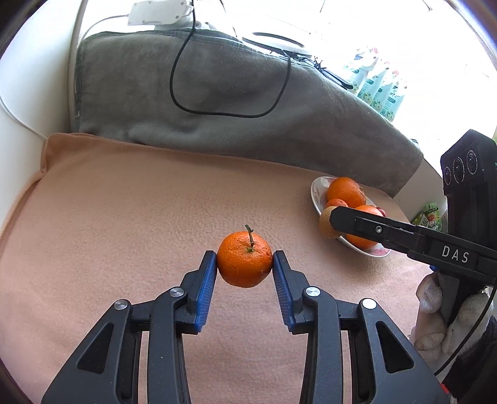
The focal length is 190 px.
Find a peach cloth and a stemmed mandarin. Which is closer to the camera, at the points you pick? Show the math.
Peach cloth: pixel (124, 218), depth ≈ 18.1 cm
Stemmed mandarin: pixel (244, 259), depth ≈ 10.7 cm
Comparison: 10.7 < 18.1
Answer: stemmed mandarin
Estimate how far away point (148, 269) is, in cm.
15.3
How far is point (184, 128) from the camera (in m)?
0.26
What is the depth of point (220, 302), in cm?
15.5
